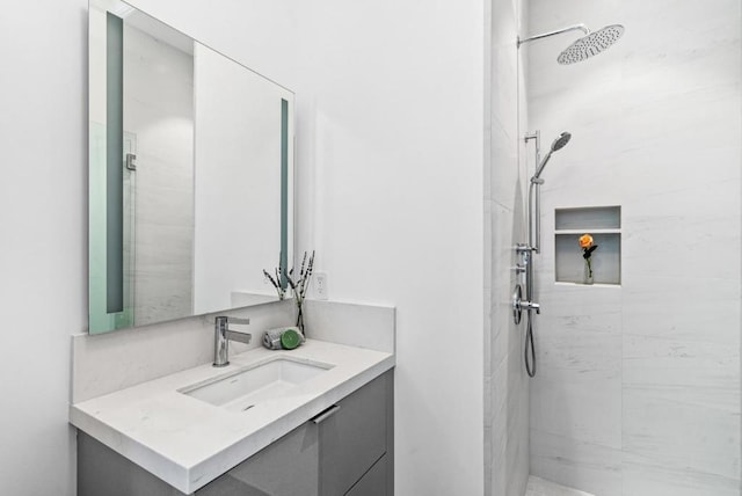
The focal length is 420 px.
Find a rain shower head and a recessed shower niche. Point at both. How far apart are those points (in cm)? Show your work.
Rain shower head: pixel (582, 43), depth: about 148.7 cm
Recessed shower niche: pixel (601, 238), depth: about 183.4 cm
Gap in the image plane: about 72.2 cm
Depth gap = 183.4 - 148.7 = 34.7 cm
Total distance = sqrt(gap in the image plane^2 + depth gap^2) = sqrt(72.2^2 + 34.7^2) = 80.1 cm
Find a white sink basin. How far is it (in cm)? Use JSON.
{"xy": [255, 383], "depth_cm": 130.5}
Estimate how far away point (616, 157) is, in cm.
176.6
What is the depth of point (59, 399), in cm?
100.9
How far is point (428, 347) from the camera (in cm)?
133.4
